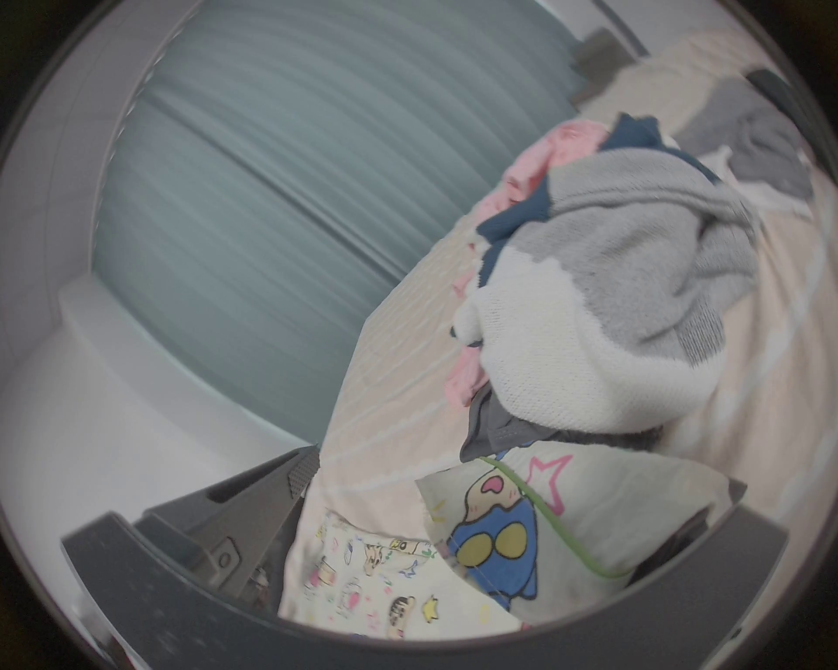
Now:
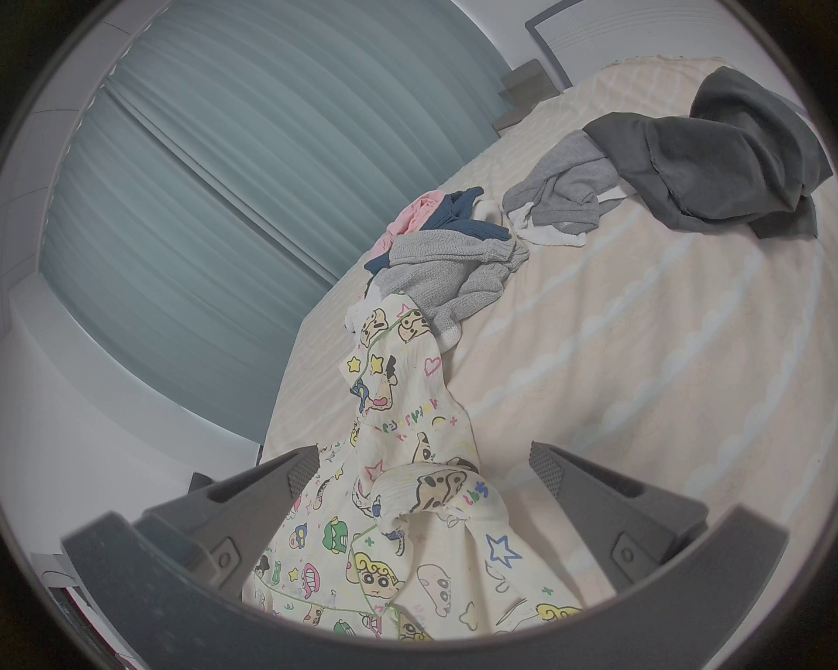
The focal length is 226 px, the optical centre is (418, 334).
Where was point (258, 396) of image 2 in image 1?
[316, 398]
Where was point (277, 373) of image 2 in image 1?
[337, 376]
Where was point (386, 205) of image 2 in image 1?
[461, 191]
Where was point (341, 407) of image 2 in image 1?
[431, 471]
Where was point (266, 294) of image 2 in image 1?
[327, 291]
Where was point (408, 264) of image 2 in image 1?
[604, 207]
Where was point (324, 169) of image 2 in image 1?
[387, 151]
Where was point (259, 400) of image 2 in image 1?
[318, 402]
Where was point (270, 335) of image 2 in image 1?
[331, 336]
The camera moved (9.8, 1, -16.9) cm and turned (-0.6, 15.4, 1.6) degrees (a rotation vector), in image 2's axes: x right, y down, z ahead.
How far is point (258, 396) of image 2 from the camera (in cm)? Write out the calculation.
In image 1: (316, 398)
Lens distortion: too large to triangulate
Estimated depth ≈ 145.6 cm
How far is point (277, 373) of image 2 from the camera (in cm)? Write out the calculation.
In image 1: (337, 376)
Lens distortion: too large to triangulate
Estimated depth ≈ 142.9 cm
